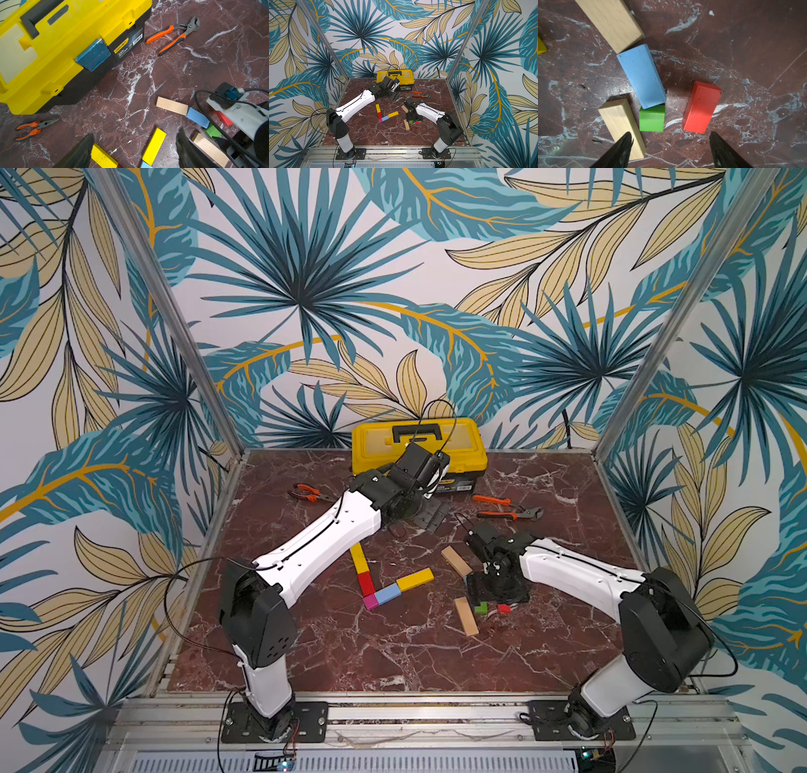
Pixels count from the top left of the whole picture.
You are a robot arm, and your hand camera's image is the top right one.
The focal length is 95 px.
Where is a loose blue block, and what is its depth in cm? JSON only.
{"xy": [641, 76], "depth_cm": 9.5}
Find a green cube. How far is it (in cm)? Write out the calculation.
Pixel: (651, 119)
Opposite edges: (639, 118), (664, 118)
Apparent span = 664 - 639 = 25 px
Real span ≈ 3.0 cm
Depth = focal length × real span / apparent span = 95 × 3.0 / 25 = 11.4 cm
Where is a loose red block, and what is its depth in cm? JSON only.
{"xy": [701, 107], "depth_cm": 11.2}
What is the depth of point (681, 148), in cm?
15.6
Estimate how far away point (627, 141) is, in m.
0.086
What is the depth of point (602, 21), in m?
0.078
